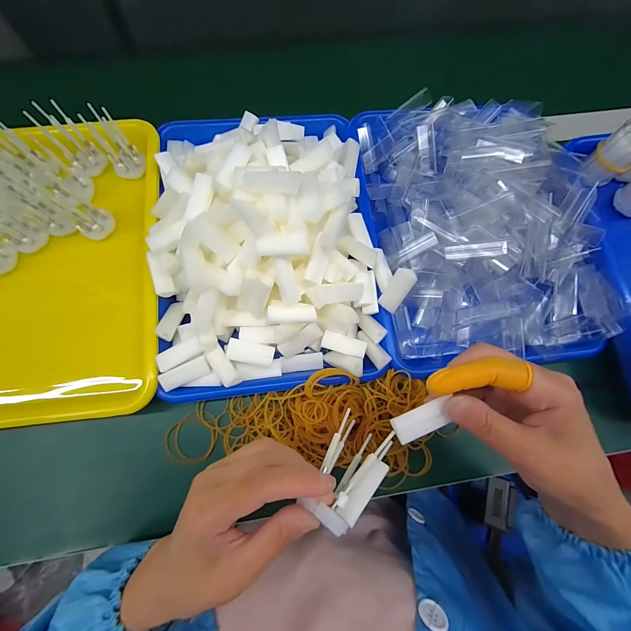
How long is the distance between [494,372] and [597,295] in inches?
9.74

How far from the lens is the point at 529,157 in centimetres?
33.1

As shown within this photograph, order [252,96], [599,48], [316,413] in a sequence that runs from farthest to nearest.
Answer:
1. [252,96]
2. [599,48]
3. [316,413]

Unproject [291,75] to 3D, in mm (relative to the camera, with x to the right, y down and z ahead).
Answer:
(-131, -1325, 1655)

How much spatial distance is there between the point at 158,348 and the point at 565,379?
332mm

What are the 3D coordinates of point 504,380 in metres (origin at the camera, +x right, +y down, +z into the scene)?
(0.117, 0.040, 0.185)

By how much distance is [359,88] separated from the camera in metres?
1.690

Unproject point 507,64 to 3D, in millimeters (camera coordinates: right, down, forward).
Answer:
(835, -1090, 1303)

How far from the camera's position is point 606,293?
322mm

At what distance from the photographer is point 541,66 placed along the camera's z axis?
1224 millimetres

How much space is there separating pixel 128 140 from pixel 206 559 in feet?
1.354

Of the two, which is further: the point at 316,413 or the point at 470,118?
the point at 470,118

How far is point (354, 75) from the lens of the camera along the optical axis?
5.404 ft

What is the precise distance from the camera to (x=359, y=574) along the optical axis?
0.236 metres

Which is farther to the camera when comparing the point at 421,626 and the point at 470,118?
the point at 470,118

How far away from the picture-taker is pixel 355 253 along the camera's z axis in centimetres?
32.2

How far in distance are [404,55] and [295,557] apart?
2037mm

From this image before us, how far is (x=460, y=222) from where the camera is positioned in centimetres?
33.1

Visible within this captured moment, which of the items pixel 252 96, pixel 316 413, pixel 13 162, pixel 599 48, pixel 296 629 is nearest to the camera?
pixel 296 629

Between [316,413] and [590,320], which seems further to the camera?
[590,320]

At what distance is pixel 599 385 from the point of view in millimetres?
348

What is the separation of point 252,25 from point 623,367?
74.80 inches

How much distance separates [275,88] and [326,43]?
1.105 feet
